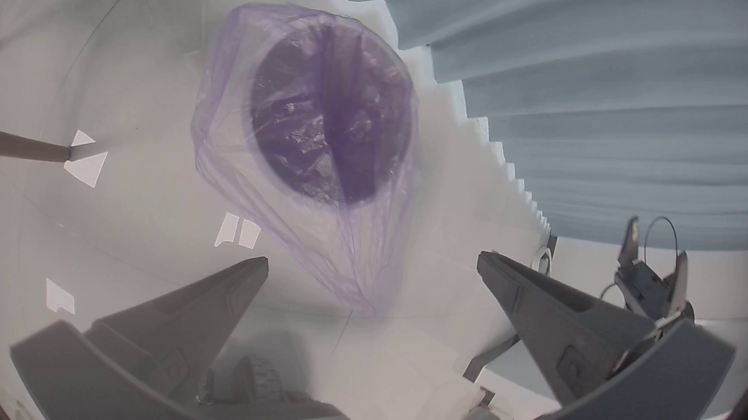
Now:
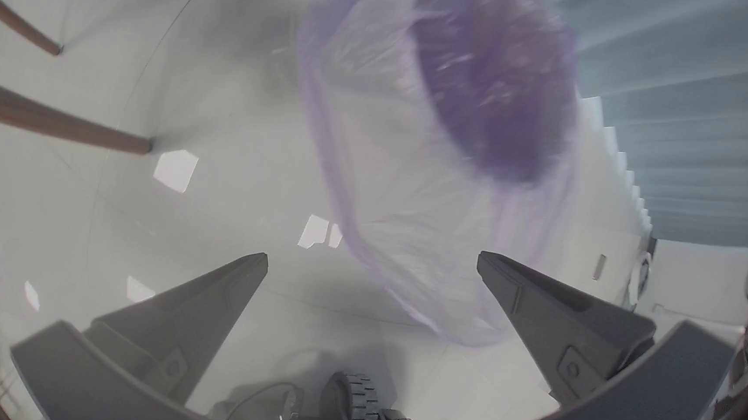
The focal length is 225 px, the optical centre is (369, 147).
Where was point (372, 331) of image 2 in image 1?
[273, 318]
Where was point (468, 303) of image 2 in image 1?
[361, 294]
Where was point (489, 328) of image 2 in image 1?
[385, 316]
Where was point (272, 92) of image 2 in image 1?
[179, 107]
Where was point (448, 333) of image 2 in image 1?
[345, 321]
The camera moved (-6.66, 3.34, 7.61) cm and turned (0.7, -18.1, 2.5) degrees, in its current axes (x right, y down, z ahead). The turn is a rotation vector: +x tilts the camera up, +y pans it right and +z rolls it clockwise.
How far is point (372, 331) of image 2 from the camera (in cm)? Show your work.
Match in image 1: (273, 318)
Lens distortion: too large to triangulate
Depth ≈ 35.7 cm
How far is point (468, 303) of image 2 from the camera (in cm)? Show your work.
Match in image 1: (361, 294)
Lens distortion: too large to triangulate
Depth ≈ 41.7 cm
